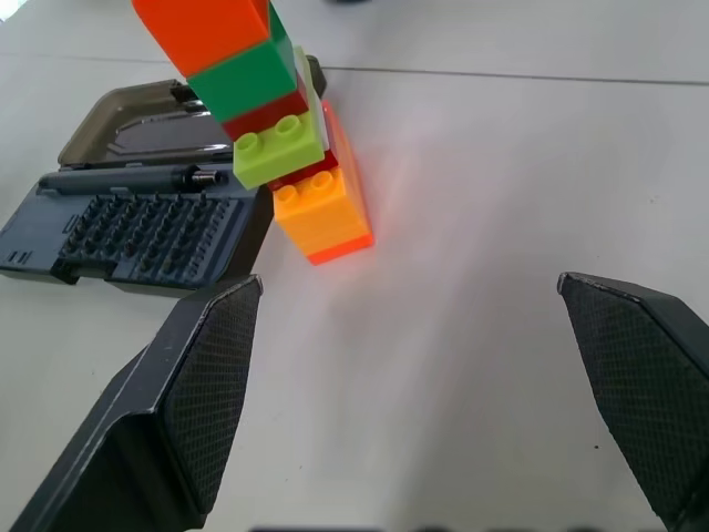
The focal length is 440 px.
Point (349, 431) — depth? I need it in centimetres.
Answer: 15.4 centimetres
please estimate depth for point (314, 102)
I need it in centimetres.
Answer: 17.2 centimetres
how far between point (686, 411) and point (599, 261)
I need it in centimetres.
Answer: 10.2 centimetres
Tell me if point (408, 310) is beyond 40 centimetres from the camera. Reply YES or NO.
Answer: NO
